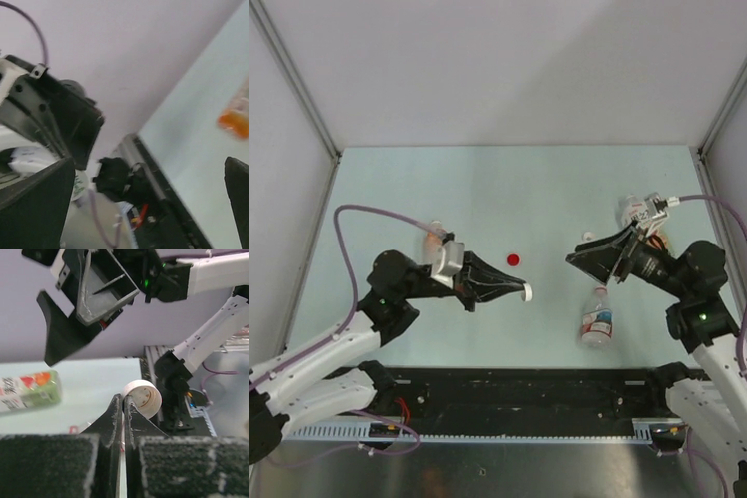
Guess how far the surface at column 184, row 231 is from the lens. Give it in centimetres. 51.0 cm
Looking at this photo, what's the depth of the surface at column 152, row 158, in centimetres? 74.3 cm
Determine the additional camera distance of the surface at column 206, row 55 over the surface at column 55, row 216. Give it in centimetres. 67.1 cm
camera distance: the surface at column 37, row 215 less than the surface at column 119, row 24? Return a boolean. true
